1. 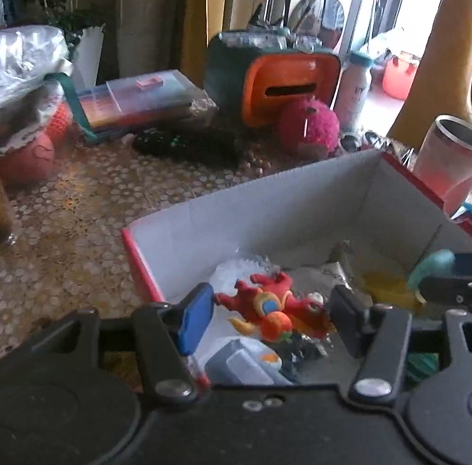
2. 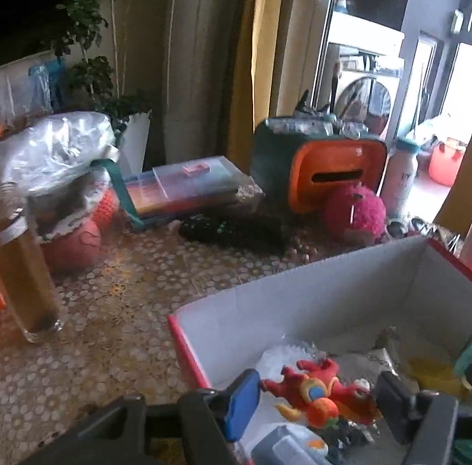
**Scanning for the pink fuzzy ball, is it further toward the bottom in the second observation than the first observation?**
yes

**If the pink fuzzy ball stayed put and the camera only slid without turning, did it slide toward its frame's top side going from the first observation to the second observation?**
yes

